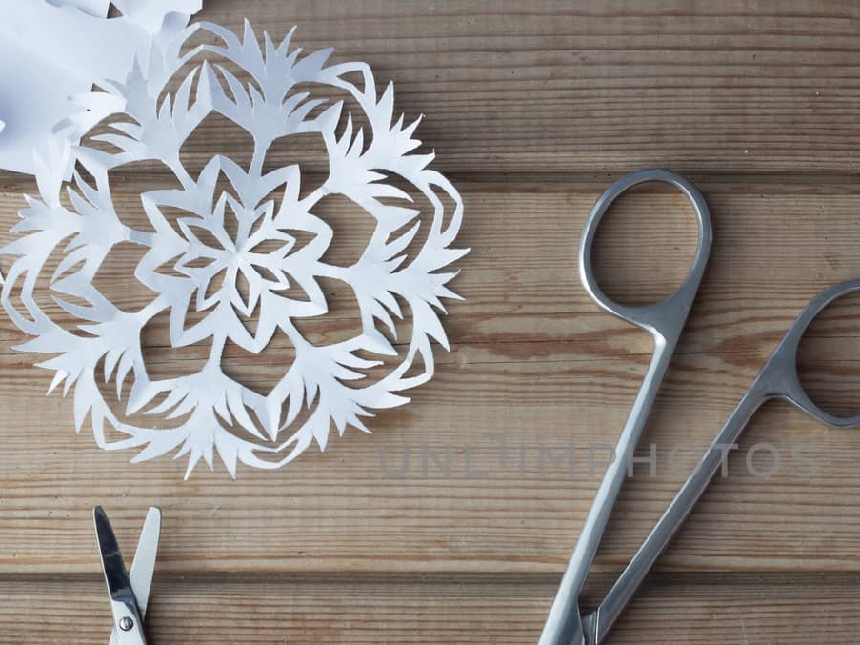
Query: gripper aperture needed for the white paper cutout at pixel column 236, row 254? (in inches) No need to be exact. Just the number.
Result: 4
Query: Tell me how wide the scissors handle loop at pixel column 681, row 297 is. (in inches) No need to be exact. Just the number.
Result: 1
